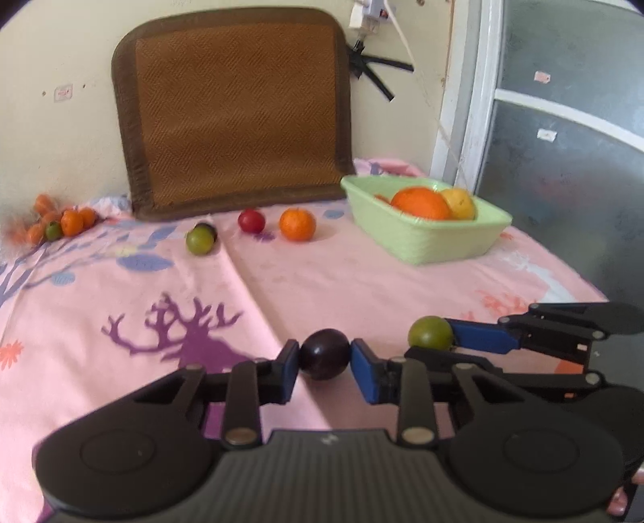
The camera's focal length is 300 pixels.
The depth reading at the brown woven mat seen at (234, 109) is 15.2 inches.
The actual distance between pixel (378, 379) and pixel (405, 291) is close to 6.0 inches.
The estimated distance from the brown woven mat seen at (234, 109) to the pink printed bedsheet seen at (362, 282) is 13.3 inches.
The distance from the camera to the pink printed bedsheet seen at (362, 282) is 10.0 inches.
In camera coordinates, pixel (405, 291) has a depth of 9.7 inches.
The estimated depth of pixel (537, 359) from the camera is 7.3 inches.
